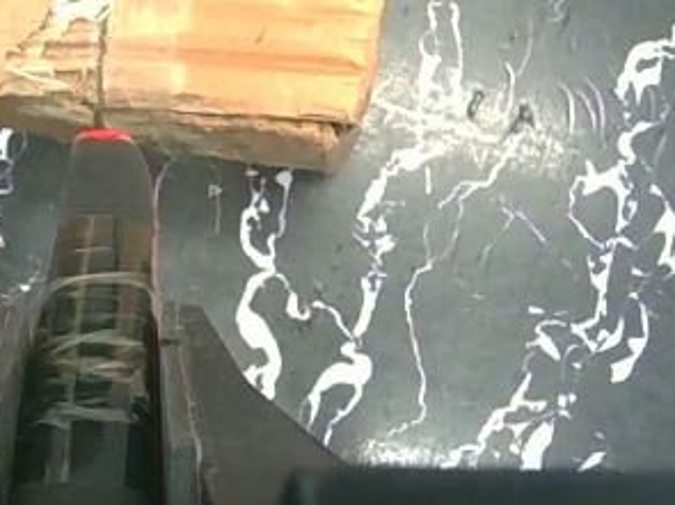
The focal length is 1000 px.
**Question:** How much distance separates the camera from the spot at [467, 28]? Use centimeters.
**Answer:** From where the picture was taken, the spot at [467, 28] is about 45.6 cm away.

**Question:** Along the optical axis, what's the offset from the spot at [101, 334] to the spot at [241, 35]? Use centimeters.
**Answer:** The range offset of the spot at [241, 35] beyond the spot at [101, 334] is 10.4 cm.

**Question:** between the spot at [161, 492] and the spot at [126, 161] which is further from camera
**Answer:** Depth comparison of the spot at [161, 492] and the spot at [126, 161]: the farther is the spot at [126, 161].

